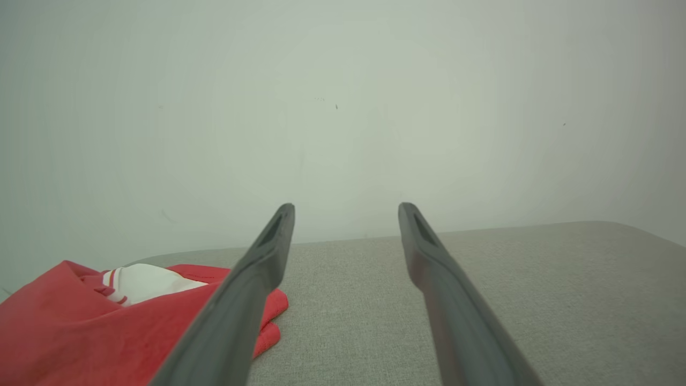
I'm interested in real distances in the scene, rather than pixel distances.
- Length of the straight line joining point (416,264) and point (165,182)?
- 661 millimetres
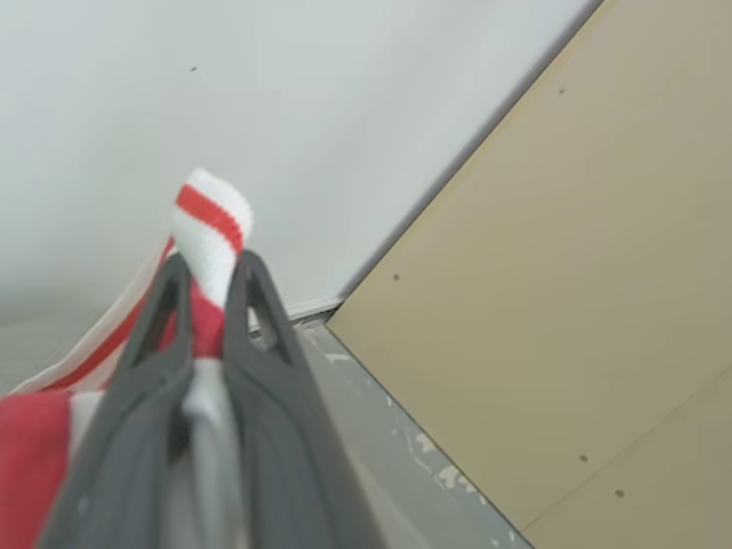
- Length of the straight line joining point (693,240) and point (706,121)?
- 149 millimetres
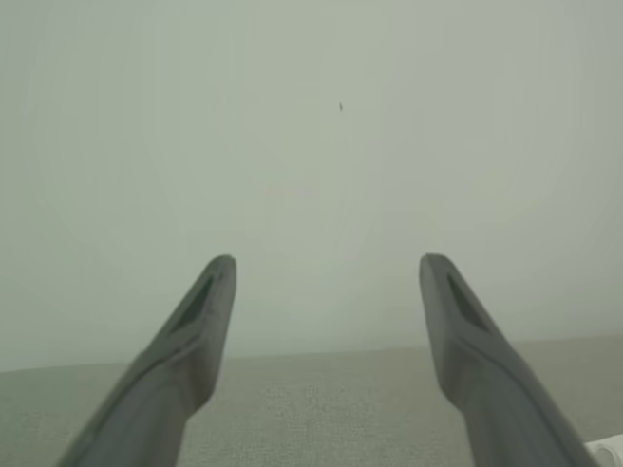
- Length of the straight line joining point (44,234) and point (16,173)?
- 79 millimetres
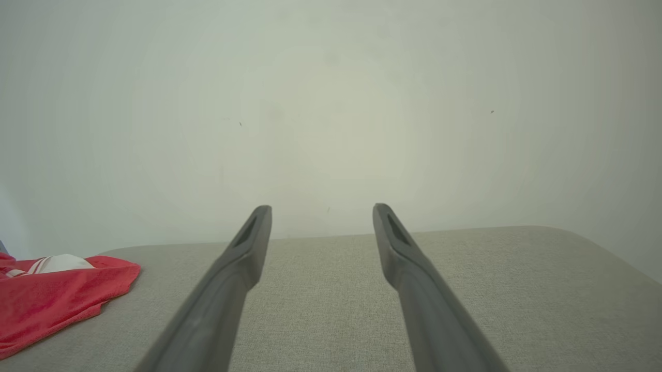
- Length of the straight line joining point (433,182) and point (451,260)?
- 262 millimetres
